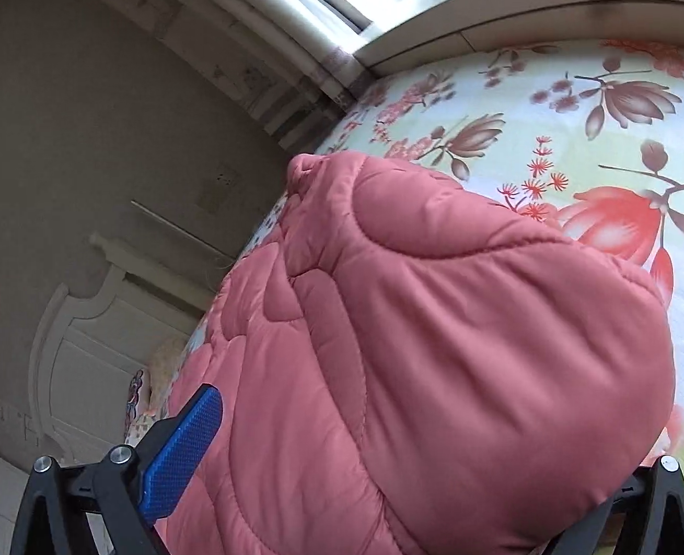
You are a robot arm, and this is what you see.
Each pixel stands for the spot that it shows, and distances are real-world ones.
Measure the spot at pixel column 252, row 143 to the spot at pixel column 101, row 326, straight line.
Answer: approximately 93.8 centimetres
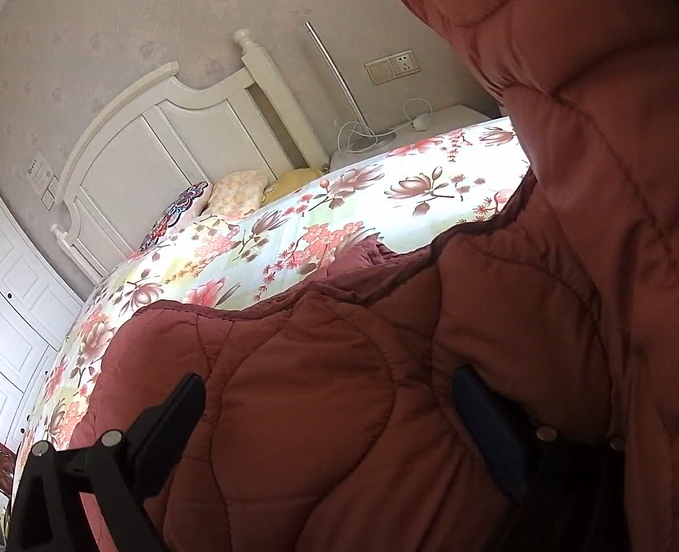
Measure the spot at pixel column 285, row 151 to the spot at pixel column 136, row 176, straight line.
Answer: approximately 66.5 centimetres
